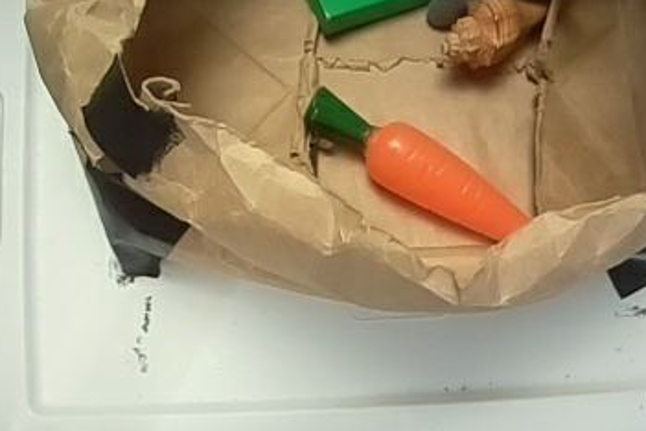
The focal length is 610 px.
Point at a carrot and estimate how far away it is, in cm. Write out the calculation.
Pixel: (420, 170)
Edge pixels: (397, 195), (434, 139)
Size in pixels = sqrt((434 - 397)^2 + (195 - 139)^2) = 67 px
Physical size ≈ 3.0 cm
Distance from the camera = focal length * physical size / size in pixels = 610 * 3.0 / 67 = 27.3 cm
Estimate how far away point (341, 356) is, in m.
0.30
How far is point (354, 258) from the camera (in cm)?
16.8
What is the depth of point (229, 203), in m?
0.18
